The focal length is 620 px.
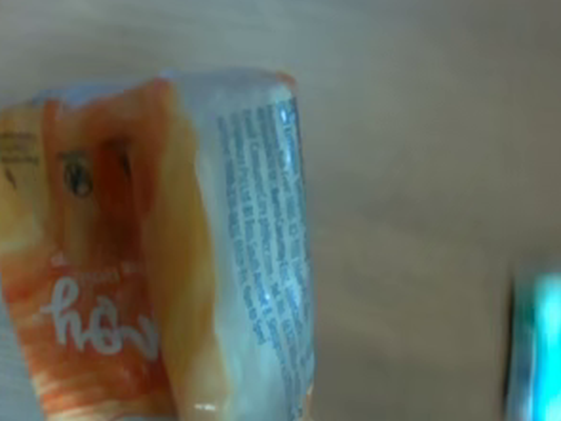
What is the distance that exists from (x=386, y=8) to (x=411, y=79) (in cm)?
3.2

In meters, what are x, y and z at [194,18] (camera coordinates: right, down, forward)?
(-0.035, -0.078, 0.255)

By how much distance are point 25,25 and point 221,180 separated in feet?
0.666

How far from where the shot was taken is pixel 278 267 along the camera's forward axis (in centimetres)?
8.7

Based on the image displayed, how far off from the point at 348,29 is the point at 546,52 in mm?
93

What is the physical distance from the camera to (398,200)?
0.940 ft

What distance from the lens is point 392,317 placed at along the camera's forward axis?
29.6cm

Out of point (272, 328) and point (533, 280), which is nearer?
point (272, 328)

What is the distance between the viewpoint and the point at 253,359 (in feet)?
0.268

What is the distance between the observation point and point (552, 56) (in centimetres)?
29.1

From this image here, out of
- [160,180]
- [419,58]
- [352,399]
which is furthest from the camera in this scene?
[352,399]

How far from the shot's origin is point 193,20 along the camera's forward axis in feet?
0.836

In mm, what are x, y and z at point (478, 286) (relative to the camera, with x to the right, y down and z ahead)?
(95, 37, 303)

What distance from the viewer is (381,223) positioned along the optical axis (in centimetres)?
28.6

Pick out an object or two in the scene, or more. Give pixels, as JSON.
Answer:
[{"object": "orange packet", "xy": [135, 269]}]

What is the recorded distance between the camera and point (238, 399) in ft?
0.258

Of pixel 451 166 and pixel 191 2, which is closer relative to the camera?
pixel 191 2
